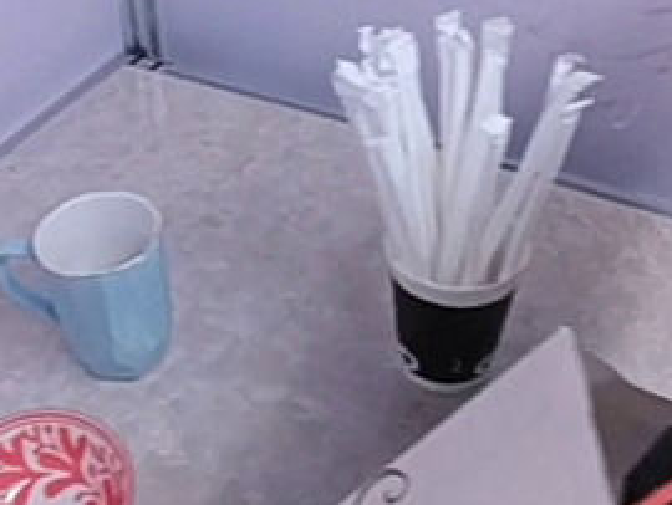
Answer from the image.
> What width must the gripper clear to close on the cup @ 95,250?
Around 11.6 centimeters.
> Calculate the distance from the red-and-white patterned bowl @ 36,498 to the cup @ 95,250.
Around 16.7 centimeters.
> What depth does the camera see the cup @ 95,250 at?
Around 55.6 centimeters.
